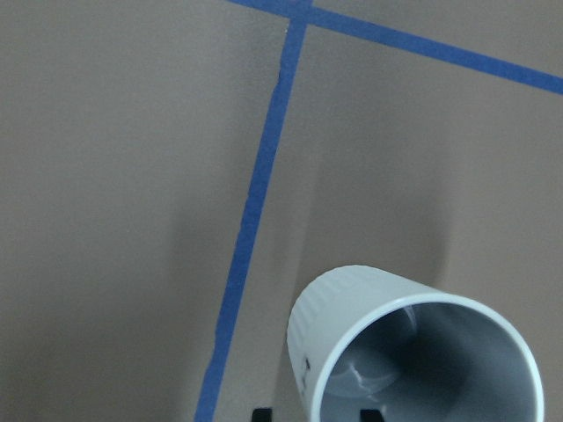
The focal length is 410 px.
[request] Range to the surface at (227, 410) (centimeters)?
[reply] 22.4 cm.
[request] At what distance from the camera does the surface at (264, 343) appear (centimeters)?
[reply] 22.6 cm.
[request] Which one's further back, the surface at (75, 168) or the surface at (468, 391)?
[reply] The surface at (75, 168).
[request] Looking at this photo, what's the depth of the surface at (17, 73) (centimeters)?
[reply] 21.2 cm.
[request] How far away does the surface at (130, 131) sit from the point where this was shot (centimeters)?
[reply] 21.7 cm.
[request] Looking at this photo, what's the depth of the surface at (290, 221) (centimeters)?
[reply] 22.6 cm.
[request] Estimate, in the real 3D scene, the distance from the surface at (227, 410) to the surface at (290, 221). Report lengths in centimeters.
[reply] 11.0 cm.
